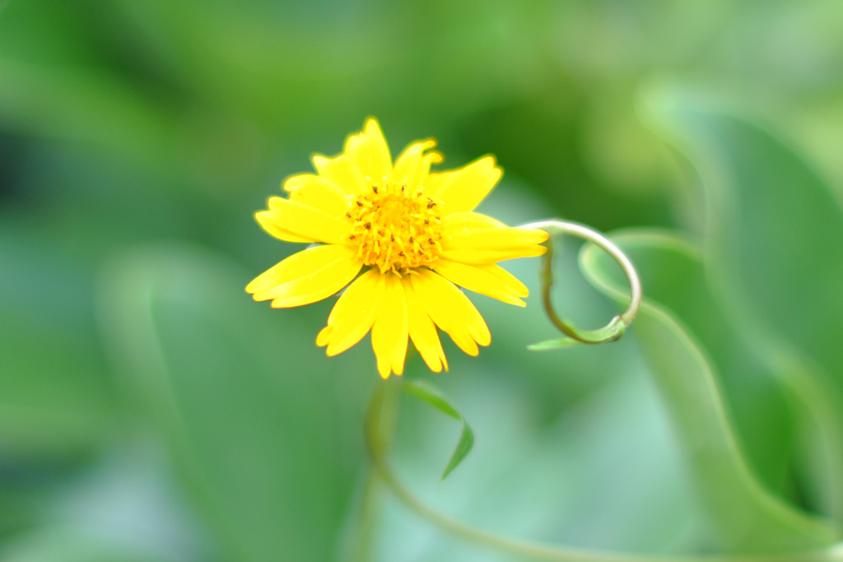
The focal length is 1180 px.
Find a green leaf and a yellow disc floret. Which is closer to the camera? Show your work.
Green leaf: pixel (704, 412), depth ≈ 13.1 cm
Yellow disc floret: pixel (395, 229), depth ≈ 10.5 cm
Comparison: 10.5 < 13.1
Closer: yellow disc floret
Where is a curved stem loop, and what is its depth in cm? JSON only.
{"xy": [548, 284], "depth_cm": 10.4}
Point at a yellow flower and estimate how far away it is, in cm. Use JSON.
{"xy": [393, 250], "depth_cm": 10.4}
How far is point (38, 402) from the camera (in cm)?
17.7
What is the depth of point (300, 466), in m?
0.168
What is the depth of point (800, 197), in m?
0.167
